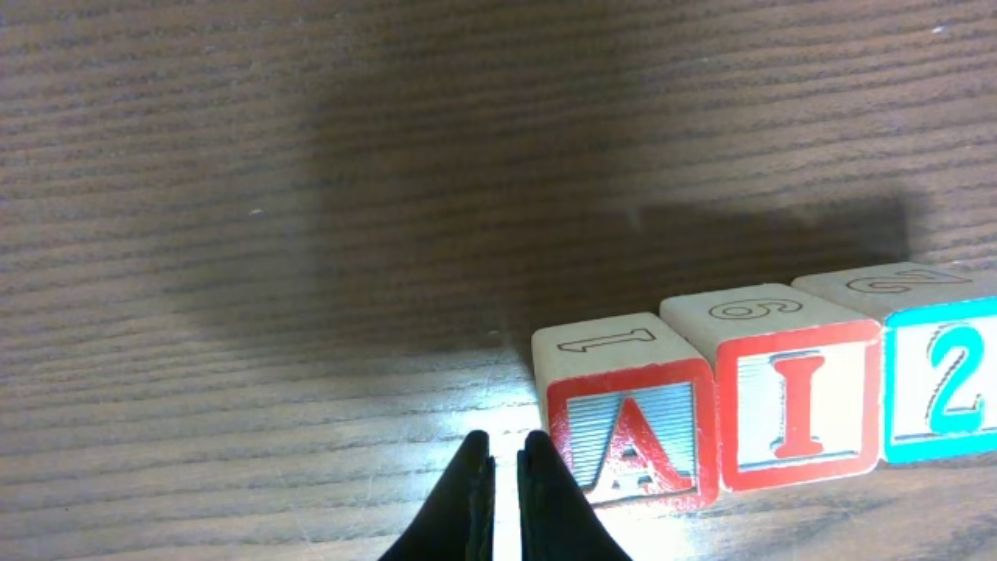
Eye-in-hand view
viewer distance to the cube at x=932, y=304: 3.5in
the block at x=625, y=379 aperture needed: 1.2in
the block at x=625, y=379 camera range: 3.5in
